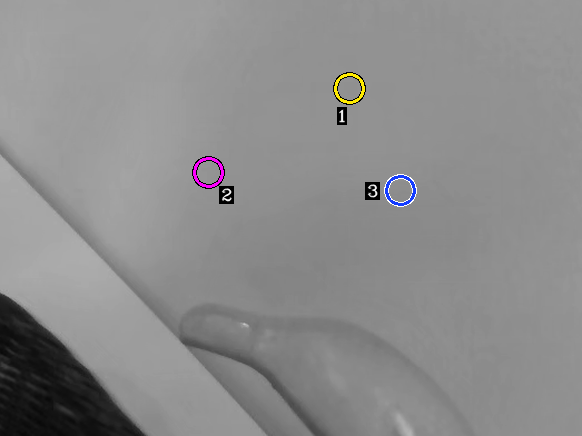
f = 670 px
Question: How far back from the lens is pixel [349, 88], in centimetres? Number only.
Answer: 39.5

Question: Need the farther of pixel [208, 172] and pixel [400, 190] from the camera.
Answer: pixel [208, 172]

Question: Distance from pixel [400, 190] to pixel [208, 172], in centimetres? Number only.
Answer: 14.9

